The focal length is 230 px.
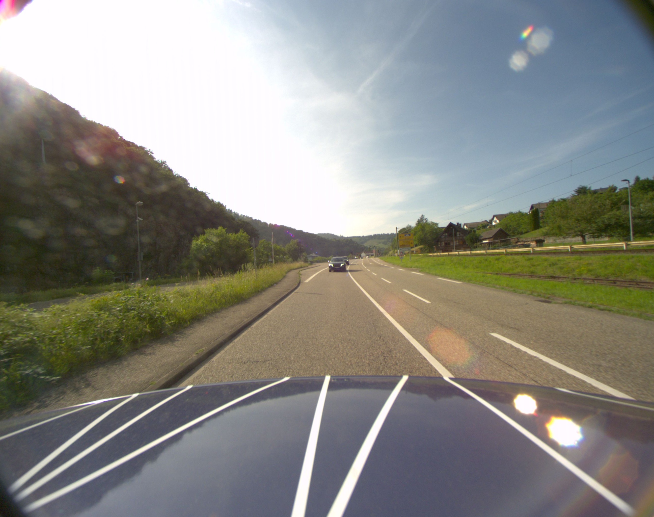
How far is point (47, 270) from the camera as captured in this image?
56.3m

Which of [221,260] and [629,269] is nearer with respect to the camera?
[629,269]

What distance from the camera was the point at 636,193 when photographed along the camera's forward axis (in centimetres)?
4993

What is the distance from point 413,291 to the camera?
10455mm

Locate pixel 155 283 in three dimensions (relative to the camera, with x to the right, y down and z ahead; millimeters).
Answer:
(-17268, 2247, 22937)

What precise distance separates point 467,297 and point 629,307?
12.4 ft

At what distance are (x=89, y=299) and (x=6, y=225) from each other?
6841cm

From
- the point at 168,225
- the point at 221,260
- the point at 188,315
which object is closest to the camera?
the point at 188,315

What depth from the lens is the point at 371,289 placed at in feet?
38.5

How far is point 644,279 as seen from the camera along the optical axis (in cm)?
962

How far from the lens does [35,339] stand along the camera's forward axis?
3268mm

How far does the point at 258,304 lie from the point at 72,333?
4843 mm

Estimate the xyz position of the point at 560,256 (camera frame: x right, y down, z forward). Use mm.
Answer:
(15775, -278, 15607)

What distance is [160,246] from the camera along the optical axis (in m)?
75.3

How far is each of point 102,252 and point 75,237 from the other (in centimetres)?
671

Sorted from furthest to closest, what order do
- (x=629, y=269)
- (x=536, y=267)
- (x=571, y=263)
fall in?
1. (x=536, y=267)
2. (x=571, y=263)
3. (x=629, y=269)

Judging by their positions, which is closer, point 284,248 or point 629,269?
point 629,269

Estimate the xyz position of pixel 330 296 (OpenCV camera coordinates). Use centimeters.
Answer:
(12, 154, 997)

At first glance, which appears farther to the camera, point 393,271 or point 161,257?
point 161,257

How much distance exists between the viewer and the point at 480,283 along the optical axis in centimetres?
1154

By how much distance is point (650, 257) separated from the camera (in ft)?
35.2

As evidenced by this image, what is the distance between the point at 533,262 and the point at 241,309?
1888 cm

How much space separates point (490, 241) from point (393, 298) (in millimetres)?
57468
